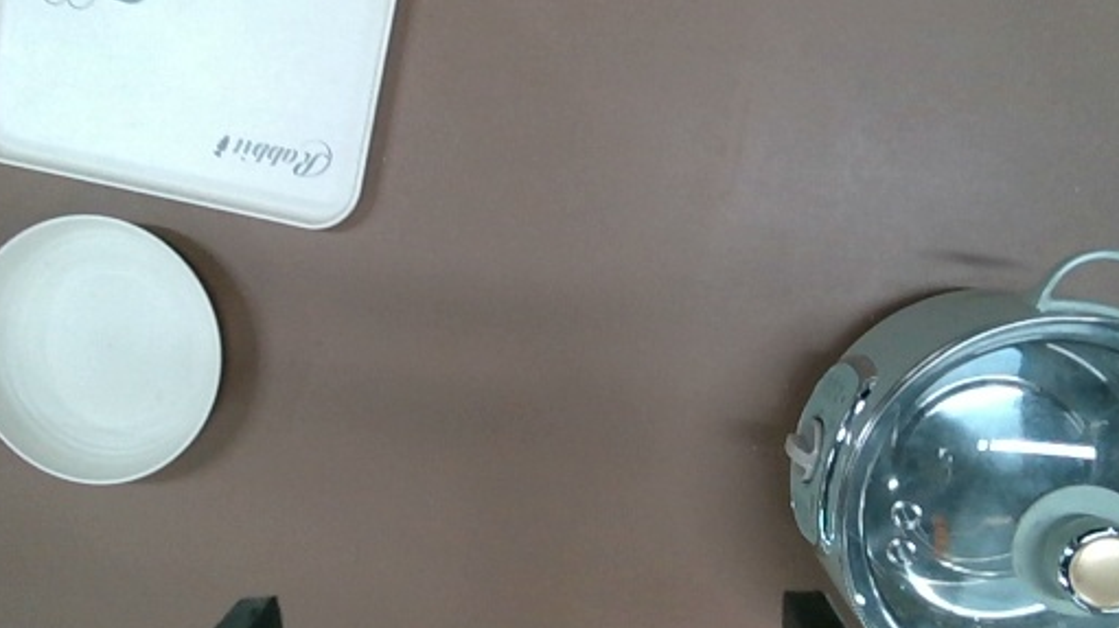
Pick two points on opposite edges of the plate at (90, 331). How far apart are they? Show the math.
Real size ~ 19.7 cm
Edges: (91, 217), (91, 482)
Apparent size = 482 - 217 = 265 px
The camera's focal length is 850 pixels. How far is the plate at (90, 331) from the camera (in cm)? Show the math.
Depth = focal length * real size / apparent size = 850 * 19.7 / 265 = 63.2 cm
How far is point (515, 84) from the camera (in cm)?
59.8
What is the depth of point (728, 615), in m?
0.618
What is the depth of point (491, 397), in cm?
61.9
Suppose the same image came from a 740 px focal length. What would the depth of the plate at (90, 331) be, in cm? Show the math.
Depth = focal length * real size / apparent size = 740 * 19.7 / 265 = 55.0 cm
